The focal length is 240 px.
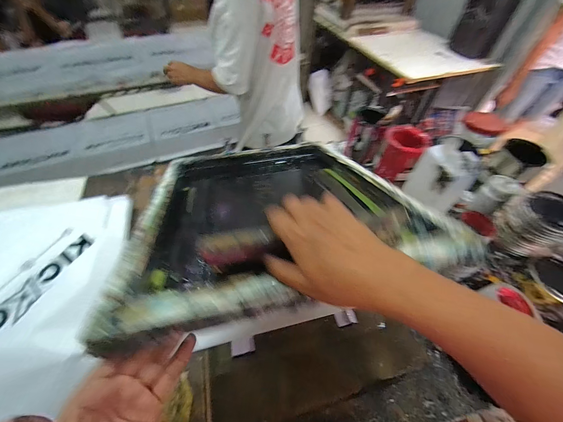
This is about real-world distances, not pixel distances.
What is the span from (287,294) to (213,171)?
52.3 cm

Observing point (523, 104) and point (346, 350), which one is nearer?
point (346, 350)

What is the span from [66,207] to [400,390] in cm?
81.6

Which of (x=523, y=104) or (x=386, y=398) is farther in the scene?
(x=523, y=104)

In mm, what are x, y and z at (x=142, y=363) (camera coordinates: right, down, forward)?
(-142, 156, 246)

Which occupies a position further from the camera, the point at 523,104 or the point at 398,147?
the point at 523,104

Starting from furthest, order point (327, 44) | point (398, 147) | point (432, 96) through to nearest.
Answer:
1. point (327, 44)
2. point (432, 96)
3. point (398, 147)

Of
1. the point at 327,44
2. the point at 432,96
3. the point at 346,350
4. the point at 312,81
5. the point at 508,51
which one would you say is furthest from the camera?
the point at 312,81

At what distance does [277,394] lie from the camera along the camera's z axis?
1.398ft

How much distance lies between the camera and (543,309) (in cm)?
52.5

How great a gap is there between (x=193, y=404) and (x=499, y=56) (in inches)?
88.44

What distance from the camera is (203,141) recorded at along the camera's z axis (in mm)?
1577

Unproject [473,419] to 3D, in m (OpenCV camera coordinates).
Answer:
(0.372, 0.403, 0.467)

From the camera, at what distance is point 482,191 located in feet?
1.995

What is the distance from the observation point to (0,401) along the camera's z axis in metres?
0.372

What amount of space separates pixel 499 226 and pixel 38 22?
1891mm

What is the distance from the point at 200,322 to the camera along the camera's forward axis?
246mm

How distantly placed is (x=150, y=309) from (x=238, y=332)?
268 mm

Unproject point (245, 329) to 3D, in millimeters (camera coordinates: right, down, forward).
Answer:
(-72, 234, 476)

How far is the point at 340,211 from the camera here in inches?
10.55

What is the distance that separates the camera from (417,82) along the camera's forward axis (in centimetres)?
146.0

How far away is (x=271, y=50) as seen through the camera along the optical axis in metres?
0.768

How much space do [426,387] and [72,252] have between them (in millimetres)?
740
